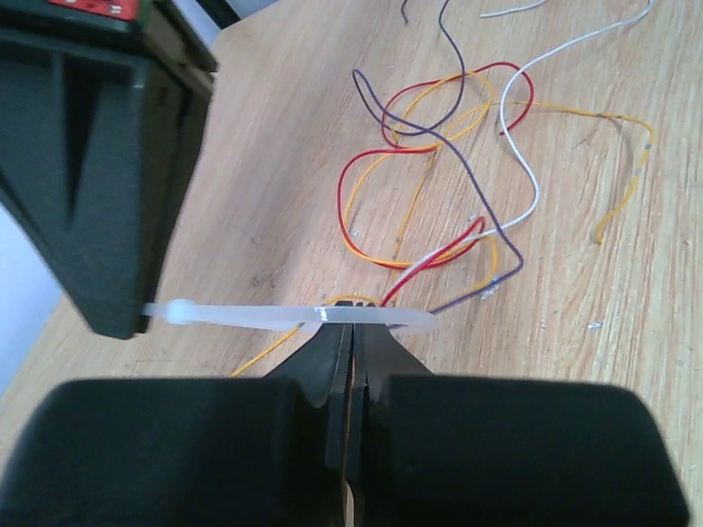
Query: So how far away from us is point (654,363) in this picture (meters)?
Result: Point (654,363) sits about 0.17 meters away.
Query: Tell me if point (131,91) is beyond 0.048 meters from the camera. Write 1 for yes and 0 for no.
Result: 1
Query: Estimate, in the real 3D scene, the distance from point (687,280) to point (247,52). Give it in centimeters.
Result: Straight line: 58 centimeters.
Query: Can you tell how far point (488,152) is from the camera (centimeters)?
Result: 27 centimeters, roughly.
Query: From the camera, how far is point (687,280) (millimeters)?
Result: Estimated at 179 millimeters.
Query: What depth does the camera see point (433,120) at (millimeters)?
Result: 312 millimeters.
